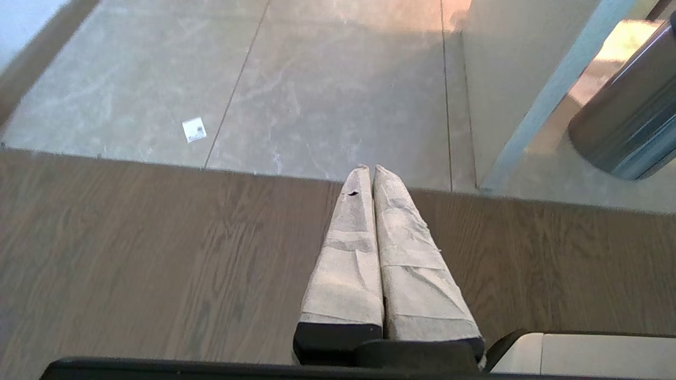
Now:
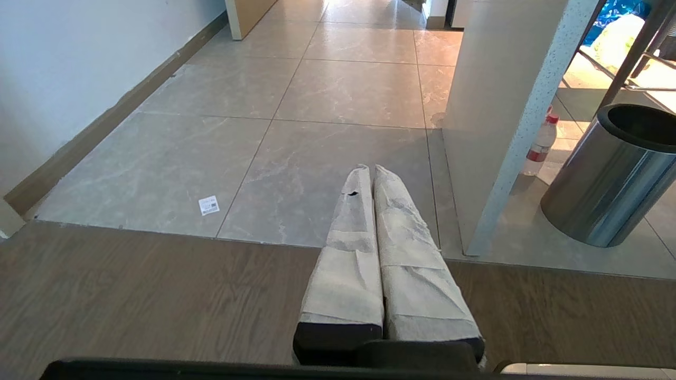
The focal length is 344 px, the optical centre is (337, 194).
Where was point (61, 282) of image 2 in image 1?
[44, 217]
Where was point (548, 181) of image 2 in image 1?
[581, 101]
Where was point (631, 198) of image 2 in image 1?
out of view
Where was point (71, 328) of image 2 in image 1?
[62, 266]
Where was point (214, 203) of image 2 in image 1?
[200, 127]
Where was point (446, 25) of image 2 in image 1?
out of view
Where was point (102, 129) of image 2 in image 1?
[60, 33]
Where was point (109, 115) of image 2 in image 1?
[66, 15]
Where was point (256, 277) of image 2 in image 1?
[251, 212]
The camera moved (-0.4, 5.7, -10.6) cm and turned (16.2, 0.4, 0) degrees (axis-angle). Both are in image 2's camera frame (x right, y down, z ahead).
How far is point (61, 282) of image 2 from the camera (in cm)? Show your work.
In image 1: (44, 217)
Lens distortion: small
Corrected for the turn = (44, 217) rotated by (-16.2, -0.4, 0) degrees = (21, 320)
Shift in x = 21 - 61 = -40 px
Pixels from centre = 21 - 337 = -316 px
Depth = (focal length · move right - pixels from centre · move ahead) / shift = (344 · (-0.4) - (-316) · (-10.6)) / (-40) = (-137.6 - 3349.6) / (-40) = -3487.2 / (-40) = 87.2 cm
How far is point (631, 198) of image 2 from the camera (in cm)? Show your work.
In image 1: out of view, so can't triangulate
Estimated depth ≈ 83.0 cm
